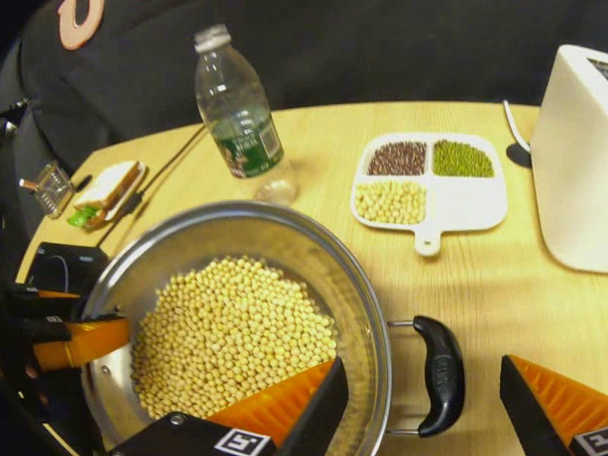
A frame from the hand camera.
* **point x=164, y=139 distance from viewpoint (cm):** 65.7
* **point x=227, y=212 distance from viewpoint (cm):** 27.1
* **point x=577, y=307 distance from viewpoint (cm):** 19.2
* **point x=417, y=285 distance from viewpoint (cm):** 26.5
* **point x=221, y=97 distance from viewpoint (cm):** 27.8
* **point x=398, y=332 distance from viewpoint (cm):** 24.4
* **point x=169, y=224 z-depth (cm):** 28.5
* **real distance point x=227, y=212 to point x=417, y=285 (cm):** 17.7
